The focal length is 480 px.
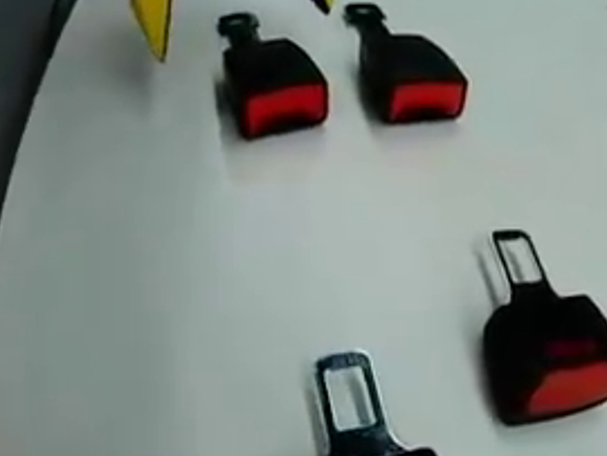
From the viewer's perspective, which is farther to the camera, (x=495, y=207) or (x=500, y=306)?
(x=495, y=207)

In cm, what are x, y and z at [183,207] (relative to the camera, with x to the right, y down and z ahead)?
(-6.2, -1.2, 24.1)

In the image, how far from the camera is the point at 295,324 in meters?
0.199

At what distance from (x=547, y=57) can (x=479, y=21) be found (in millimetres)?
72

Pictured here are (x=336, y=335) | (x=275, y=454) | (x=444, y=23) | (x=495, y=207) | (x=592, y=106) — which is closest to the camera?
(x=275, y=454)

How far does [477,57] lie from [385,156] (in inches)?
6.34

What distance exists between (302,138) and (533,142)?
150 mm

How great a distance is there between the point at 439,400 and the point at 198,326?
0.105 meters

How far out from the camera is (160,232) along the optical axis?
23.1cm

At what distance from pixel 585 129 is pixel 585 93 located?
0.195ft

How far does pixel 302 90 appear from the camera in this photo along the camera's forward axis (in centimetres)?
26.1

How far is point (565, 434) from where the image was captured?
0.165 m

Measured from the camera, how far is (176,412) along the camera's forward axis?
0.174m

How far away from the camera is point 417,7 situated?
16.06 inches

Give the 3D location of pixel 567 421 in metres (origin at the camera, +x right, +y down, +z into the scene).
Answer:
(0.112, 0.080, 0.169)

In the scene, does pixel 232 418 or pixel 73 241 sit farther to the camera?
pixel 73 241

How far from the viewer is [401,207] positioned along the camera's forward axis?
24.3cm

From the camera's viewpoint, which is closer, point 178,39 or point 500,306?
point 500,306

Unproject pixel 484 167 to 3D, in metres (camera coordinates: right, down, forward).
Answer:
(0.104, -0.038, 0.266)

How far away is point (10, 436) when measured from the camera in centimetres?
16.3

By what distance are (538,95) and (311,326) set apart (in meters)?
0.260

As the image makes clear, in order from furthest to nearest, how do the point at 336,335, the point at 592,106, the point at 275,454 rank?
1. the point at 592,106
2. the point at 336,335
3. the point at 275,454

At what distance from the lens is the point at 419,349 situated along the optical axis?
0.629 feet
